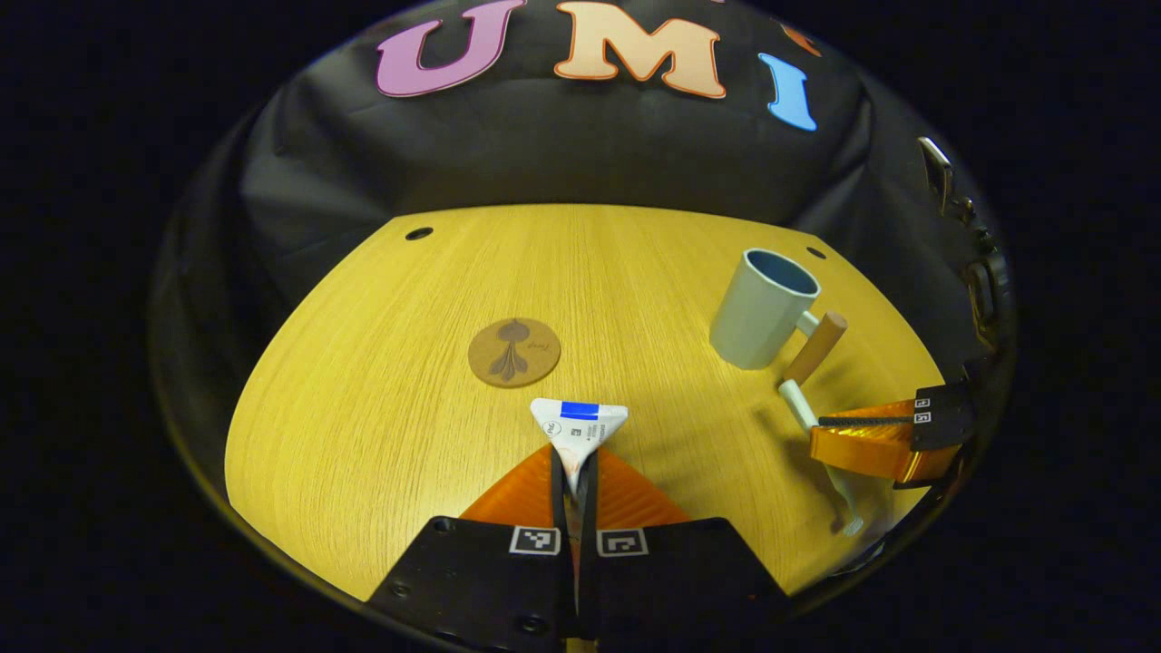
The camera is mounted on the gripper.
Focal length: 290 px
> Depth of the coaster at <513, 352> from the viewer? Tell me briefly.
Somewhere near 25.0 centimeters.
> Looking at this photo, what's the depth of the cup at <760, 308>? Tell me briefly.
Roughly 20.1 centimeters from the viewpoint.
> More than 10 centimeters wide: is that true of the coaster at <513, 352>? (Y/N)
N
